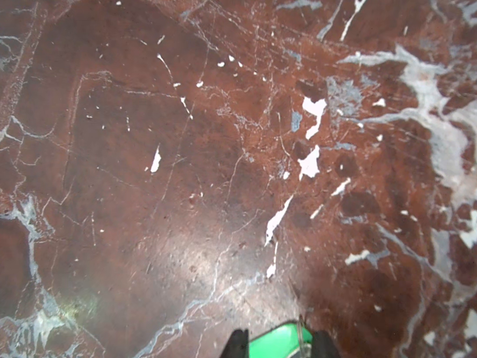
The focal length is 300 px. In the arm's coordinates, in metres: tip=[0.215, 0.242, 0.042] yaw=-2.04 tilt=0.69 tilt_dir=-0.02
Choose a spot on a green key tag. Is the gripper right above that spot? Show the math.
Green key tag: at (270, 348)
Spot straight below the gripper: (299, 312)
Offset right in the image ~ -0.012 m
Offset up in the image ~ -0.015 m
Image right, in the arm's axes = (cos(yaw), sin(yaw)) = (cos(-2.04), sin(-2.04)) = (-0.452, -0.892)
Image up, in the arm's axes = (-sin(yaw), cos(yaw)) = (0.892, -0.452)
Move = offset right * image right + offset up * image up = -0.012 * (-0.452, -0.892) + (-0.015) * (0.892, -0.452) = (-0.008, 0.017) m
Goal = tip + move = (0.215, 0.242) + (-0.008, 0.017) = (0.207, 0.259) m
Length of the move = sqrt((-0.008)**2 + 0.017**2) = 0.019 m
Lined up (within 0.02 m)? 0.019 < 0.02, so yes
